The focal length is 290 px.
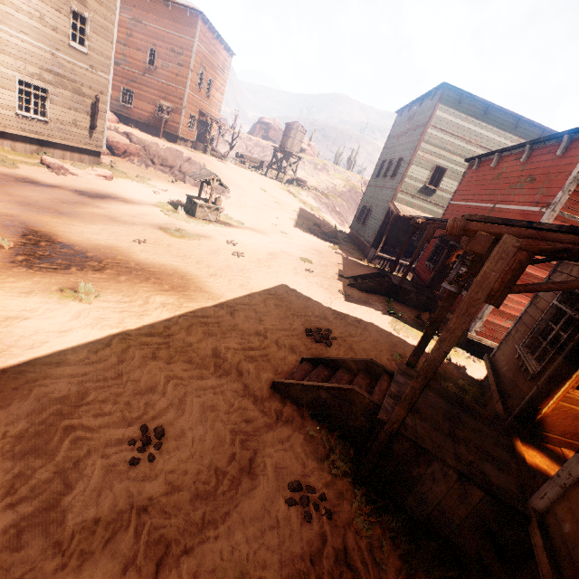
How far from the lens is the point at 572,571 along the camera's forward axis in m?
2.65

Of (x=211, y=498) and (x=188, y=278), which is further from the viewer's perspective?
(x=188, y=278)

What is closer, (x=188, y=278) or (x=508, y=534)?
(x=508, y=534)

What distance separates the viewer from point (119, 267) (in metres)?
7.40

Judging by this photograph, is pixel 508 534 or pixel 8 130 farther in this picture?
pixel 8 130

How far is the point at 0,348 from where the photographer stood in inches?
161

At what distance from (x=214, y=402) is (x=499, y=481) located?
3.94 m

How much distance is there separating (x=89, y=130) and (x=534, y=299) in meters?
22.6

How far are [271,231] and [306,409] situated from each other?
49.0 feet

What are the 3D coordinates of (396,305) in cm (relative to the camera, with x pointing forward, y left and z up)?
(1167, -432, -64)

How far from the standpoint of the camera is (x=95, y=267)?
6988 millimetres

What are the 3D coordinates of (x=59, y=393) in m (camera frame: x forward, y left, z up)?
(3.78, 3.01, -1.37)

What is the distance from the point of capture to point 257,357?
5.92 metres

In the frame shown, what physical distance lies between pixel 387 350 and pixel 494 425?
10.1ft

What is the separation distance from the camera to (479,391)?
7.24m

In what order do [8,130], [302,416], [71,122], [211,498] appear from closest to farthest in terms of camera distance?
[211,498] → [302,416] → [8,130] → [71,122]

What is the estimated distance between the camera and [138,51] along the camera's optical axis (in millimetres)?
27438

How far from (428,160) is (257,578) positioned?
69.3ft

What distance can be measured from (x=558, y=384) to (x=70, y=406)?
6834 mm

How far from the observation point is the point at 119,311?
5.77m

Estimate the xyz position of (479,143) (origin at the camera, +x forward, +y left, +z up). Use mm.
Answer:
(17984, -11774, 9076)

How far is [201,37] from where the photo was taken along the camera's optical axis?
88.1 ft

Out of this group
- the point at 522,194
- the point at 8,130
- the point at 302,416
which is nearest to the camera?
the point at 302,416
